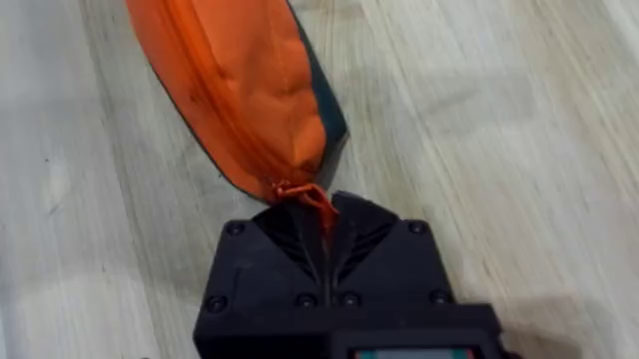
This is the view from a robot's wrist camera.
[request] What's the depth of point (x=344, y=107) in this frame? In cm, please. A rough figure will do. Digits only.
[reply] 22
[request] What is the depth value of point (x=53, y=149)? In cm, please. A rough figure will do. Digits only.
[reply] 24
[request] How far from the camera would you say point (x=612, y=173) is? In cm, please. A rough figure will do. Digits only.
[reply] 20
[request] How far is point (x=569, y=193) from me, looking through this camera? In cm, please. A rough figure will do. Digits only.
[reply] 20
